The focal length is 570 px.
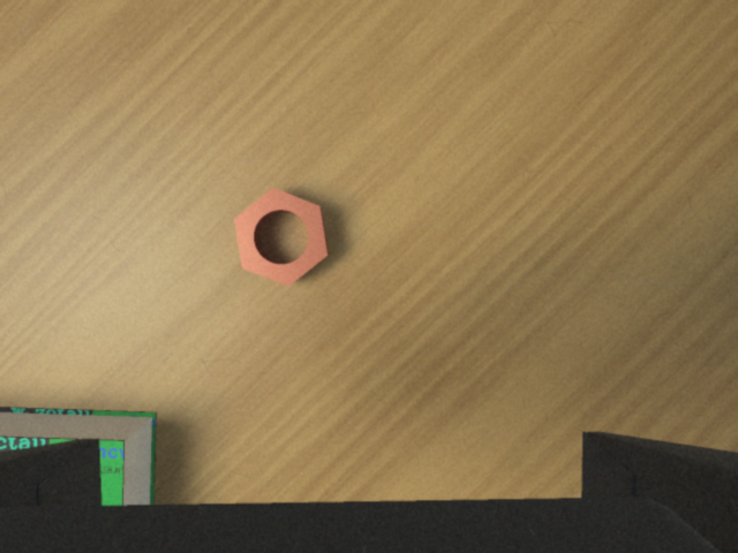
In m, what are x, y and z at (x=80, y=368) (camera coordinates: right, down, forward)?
(-0.116, 0.037, 0.228)

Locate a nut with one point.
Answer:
(255, 225)

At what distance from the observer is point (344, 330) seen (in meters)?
0.231

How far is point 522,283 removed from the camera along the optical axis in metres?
0.233

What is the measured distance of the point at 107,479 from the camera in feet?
0.644

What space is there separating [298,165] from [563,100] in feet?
0.361

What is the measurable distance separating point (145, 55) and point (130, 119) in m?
0.025

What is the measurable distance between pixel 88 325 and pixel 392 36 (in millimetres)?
167

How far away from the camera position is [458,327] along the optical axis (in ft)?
0.764

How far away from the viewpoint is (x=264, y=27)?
0.223 meters

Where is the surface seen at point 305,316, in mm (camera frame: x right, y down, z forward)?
(-26, 16, 230)

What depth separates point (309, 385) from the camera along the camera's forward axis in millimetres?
232

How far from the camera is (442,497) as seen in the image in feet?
0.776

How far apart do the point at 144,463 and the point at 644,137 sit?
0.239 meters

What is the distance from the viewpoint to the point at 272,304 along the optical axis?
0.229m
